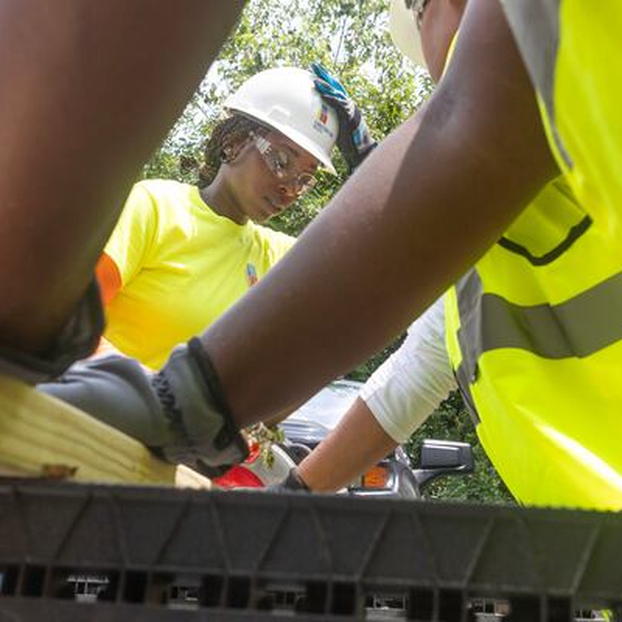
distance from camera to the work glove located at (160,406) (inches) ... 56.1
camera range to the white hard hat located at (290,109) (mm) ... 3074
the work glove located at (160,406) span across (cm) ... 12.4
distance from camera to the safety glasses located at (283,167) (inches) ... 116.7
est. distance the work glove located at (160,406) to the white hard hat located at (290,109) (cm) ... 174.1
